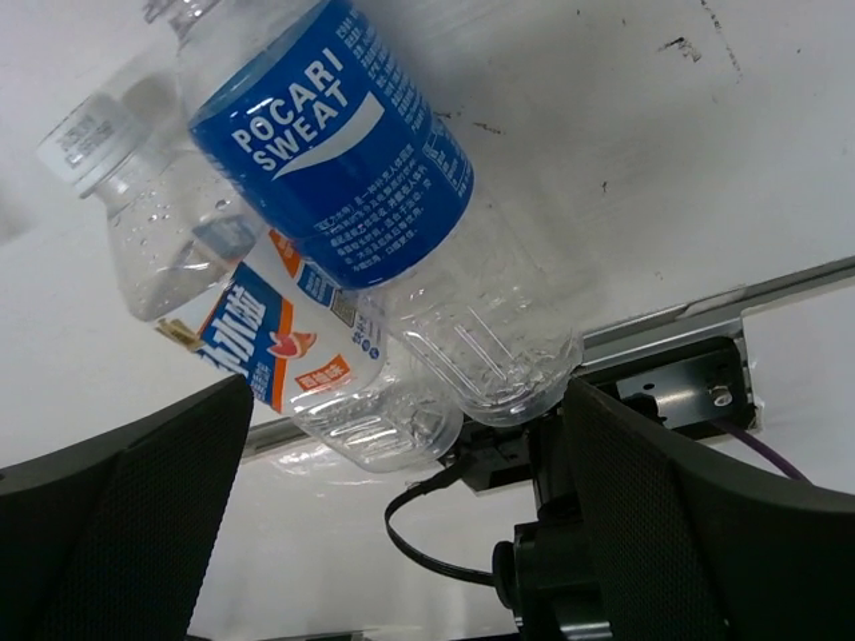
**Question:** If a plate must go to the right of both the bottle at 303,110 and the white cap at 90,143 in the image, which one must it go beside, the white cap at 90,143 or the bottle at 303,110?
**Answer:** The bottle.

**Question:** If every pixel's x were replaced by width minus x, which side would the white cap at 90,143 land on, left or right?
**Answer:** Right.

